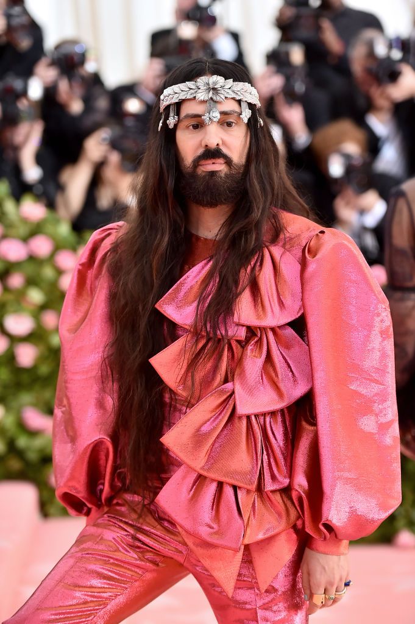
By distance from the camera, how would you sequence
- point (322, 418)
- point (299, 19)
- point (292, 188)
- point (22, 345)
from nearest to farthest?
point (322, 418) < point (292, 188) < point (22, 345) < point (299, 19)

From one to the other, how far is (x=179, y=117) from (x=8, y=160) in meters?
4.30

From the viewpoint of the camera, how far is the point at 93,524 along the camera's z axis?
3.64 meters

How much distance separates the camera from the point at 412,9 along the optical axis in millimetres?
11367

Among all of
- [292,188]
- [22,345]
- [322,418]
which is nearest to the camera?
[322,418]

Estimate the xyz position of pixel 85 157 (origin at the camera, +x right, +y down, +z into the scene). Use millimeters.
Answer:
(-614, -779, 8117)

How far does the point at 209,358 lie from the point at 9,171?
15.0 feet

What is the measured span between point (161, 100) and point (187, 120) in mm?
132

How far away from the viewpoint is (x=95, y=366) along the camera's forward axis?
3.77 m

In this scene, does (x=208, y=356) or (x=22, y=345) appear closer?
(x=208, y=356)

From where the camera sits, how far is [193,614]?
17.0 ft

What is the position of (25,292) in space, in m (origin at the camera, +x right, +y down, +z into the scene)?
(-0.77, -0.08, 6.79)

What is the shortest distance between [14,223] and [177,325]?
3353mm

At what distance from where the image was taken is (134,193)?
4.10 metres

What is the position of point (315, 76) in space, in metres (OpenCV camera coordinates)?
(0.56, -1.22, 8.37)

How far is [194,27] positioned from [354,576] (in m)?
3.46

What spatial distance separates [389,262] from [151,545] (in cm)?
157

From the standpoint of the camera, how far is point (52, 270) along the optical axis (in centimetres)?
685

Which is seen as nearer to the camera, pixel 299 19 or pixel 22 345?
pixel 22 345

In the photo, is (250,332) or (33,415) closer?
(250,332)

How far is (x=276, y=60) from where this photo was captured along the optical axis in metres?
7.81

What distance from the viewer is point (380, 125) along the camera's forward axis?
25.2 ft

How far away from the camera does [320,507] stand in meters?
3.34
